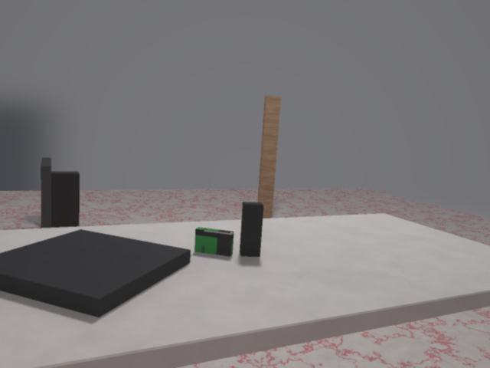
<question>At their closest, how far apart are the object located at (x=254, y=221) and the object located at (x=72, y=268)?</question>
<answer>10.4 centimetres</answer>
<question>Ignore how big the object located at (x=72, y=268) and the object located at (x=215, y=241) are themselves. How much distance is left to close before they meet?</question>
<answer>6.1 centimetres</answer>
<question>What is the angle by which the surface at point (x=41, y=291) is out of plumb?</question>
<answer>0°</answer>
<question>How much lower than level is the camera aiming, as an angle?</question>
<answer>8°</answer>
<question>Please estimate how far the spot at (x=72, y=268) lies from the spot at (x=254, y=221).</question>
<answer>32.7 centimetres</answer>
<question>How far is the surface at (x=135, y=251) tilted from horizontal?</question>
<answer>0°</answer>
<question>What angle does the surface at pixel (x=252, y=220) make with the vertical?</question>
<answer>0°</answer>
